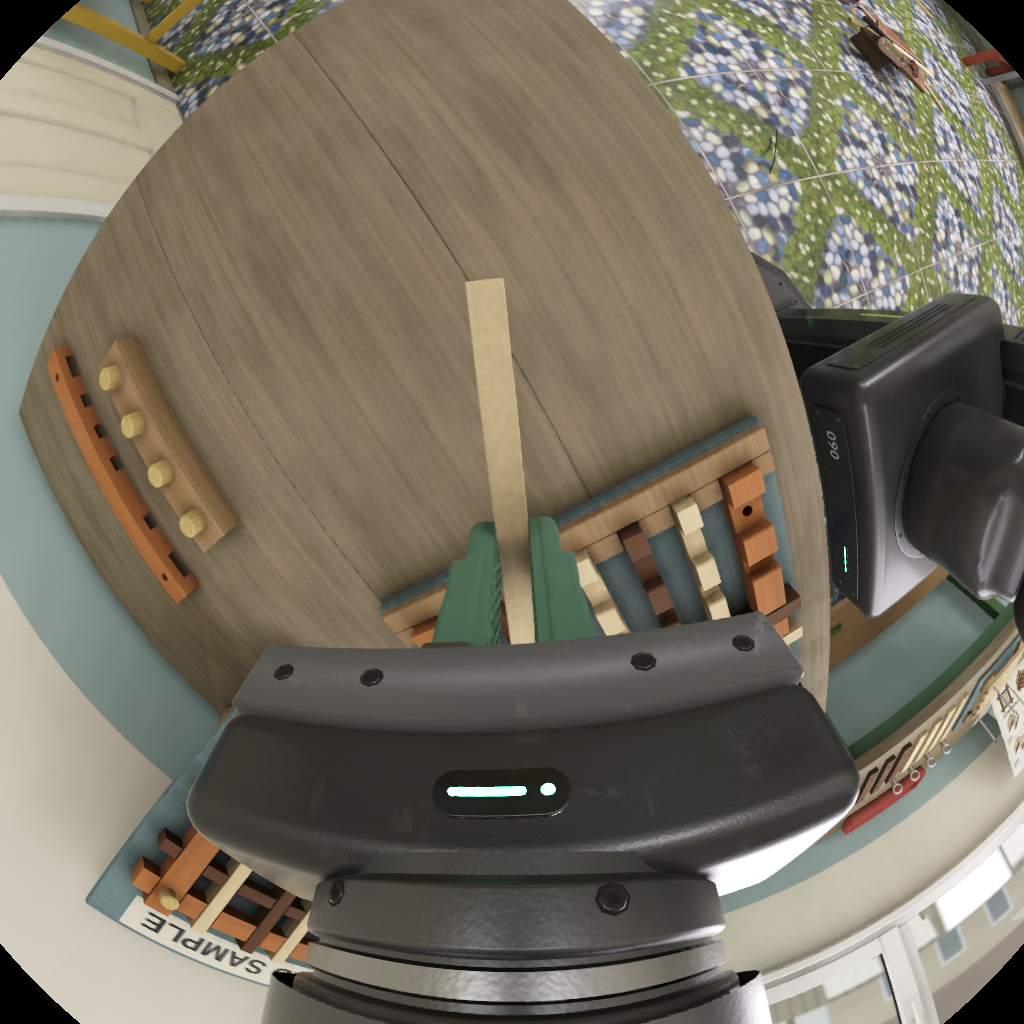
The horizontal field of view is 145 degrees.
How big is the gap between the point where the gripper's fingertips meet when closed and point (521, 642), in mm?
45

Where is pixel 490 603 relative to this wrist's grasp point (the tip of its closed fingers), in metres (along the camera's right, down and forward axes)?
(-0.007, 0.014, -0.051)

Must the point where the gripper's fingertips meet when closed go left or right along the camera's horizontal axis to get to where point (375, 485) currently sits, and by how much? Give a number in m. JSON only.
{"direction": "left", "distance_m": 0.079}

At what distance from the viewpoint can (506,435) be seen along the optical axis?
0.132m

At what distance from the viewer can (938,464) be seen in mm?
183

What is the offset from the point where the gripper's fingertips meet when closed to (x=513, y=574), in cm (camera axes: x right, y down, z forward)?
(-0.1, 1.2, -1.0)

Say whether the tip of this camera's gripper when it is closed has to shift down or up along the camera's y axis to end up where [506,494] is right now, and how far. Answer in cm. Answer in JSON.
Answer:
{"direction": "up", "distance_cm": 1.8}

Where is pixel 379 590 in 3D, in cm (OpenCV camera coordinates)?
(-8.6, 5.1, 25.0)

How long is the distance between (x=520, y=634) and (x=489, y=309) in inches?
4.97

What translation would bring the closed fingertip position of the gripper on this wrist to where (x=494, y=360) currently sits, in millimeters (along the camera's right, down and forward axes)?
(-7, -60, -42)

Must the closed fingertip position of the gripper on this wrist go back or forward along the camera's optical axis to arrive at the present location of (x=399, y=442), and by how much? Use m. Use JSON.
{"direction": "forward", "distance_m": 0.047}

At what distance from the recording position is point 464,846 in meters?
0.038

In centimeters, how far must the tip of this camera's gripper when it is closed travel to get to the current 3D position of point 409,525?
9.1

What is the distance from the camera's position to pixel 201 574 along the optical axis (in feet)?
0.821

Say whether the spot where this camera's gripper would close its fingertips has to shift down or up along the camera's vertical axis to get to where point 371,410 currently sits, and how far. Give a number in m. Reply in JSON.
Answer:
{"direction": "up", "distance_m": 0.066}

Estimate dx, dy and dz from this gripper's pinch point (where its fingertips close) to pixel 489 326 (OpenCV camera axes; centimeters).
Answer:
(-0.8, -7.0, -4.6)

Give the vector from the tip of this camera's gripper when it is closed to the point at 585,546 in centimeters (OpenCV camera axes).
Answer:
(3.9, 0.7, 5.3)

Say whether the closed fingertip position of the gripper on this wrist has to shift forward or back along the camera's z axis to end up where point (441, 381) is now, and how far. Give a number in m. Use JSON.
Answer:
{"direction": "forward", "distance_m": 0.034}
